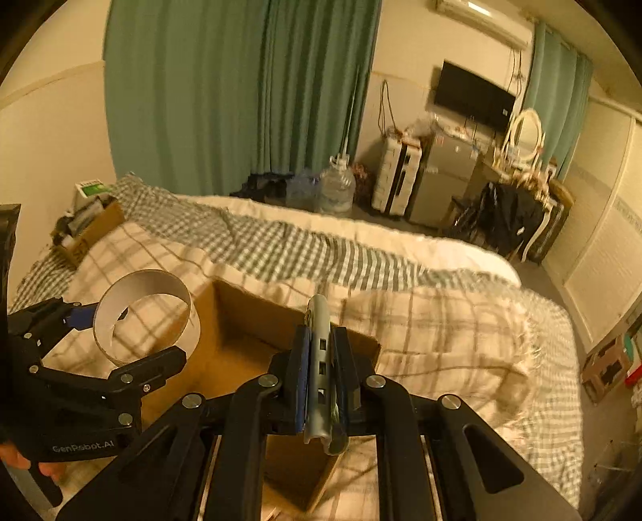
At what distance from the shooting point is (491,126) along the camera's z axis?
4.953ft

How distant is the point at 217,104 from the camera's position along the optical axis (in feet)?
4.10

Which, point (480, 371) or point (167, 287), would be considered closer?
point (167, 287)

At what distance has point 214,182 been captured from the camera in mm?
1563

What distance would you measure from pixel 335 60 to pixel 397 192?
4.210 ft

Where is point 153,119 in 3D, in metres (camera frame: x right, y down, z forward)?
(-0.771, -0.688, 0.791)

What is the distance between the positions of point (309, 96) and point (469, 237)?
171.6 centimetres

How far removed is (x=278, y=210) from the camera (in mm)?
704

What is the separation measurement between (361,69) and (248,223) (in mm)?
1948

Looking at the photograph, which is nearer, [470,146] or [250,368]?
[250,368]

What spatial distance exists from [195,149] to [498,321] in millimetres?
1583

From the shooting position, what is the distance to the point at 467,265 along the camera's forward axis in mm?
620

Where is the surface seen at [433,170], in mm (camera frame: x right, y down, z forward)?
(848, -740, 1625)

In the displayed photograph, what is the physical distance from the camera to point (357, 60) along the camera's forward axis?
1.52m

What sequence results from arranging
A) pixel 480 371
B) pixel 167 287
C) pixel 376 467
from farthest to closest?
pixel 480 371
pixel 376 467
pixel 167 287

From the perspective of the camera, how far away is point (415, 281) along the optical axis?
445 millimetres

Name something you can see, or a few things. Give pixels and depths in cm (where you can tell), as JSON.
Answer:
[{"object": "box", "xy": [241, 337], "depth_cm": 34.4}, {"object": "water jug", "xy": [335, 188]}]

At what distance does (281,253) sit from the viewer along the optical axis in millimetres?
472
